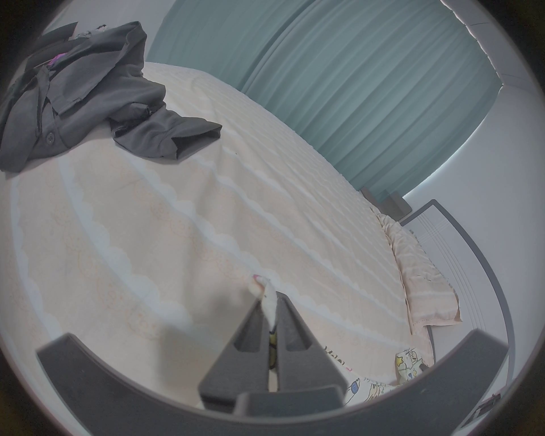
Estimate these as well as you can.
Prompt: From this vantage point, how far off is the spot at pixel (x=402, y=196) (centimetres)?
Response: That's 116.4 centimetres.

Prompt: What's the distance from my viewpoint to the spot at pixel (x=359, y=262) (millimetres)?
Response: Somewhere near 295 millimetres.

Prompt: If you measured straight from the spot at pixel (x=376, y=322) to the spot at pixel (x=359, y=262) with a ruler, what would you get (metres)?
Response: My estimate is 0.132 metres.

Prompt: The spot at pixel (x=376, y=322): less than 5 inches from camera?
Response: Nope.

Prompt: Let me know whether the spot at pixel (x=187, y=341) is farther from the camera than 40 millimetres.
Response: Yep.

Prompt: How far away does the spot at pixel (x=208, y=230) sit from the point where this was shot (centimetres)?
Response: Close to 13.6 centimetres.

